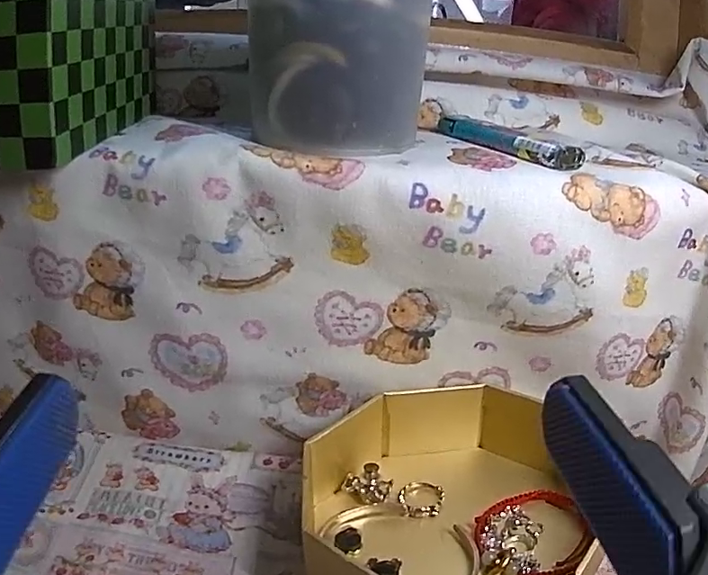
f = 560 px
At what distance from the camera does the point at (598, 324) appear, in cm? Looks like 23.1 cm.
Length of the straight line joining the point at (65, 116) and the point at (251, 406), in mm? About 152 mm, straight-line.
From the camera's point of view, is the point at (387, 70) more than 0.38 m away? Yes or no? no
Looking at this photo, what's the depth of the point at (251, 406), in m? Roughly 0.252 m.
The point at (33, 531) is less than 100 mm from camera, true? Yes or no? no
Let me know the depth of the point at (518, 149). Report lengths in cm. The point at (518, 149) sits about 23.7 cm away.
